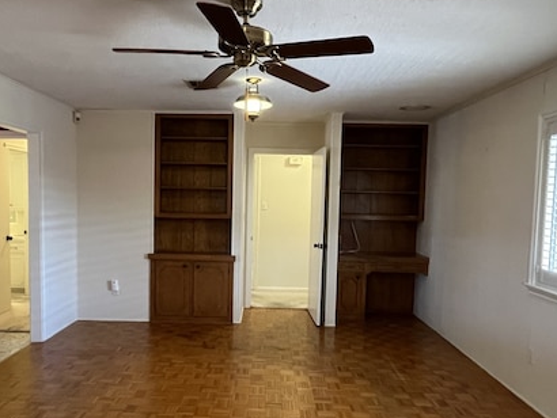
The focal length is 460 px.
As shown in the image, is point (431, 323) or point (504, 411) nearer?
point (504, 411)

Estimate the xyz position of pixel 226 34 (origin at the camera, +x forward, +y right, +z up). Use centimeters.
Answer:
(204, -23, 76)

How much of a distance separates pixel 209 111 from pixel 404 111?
6.81 feet

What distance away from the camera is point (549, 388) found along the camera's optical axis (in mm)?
3017

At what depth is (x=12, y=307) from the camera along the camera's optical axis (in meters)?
5.62

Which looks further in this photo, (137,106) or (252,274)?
(252,274)

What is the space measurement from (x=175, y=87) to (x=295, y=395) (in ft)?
8.78

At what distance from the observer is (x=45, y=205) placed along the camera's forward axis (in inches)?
171

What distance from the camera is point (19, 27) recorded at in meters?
2.60

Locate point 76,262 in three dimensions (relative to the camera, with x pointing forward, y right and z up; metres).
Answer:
(5.03, -2.25, -0.60)

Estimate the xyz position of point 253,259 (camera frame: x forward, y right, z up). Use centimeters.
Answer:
(686, -38, -77)

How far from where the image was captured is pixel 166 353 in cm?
406

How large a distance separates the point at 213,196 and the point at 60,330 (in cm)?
219

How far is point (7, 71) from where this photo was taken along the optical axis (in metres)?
3.51

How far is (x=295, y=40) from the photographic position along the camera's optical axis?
109 inches

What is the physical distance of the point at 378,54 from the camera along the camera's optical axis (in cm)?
304

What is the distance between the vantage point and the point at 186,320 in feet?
16.8

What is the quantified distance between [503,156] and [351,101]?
1418 millimetres

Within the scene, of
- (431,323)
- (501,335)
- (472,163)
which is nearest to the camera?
(501,335)

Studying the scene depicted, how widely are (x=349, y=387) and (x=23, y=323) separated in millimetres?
3667

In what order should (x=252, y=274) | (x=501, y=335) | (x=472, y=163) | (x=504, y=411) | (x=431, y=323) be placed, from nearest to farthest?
(x=504, y=411)
(x=501, y=335)
(x=472, y=163)
(x=431, y=323)
(x=252, y=274)

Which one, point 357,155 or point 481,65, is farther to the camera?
point 357,155

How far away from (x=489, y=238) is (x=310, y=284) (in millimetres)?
2369
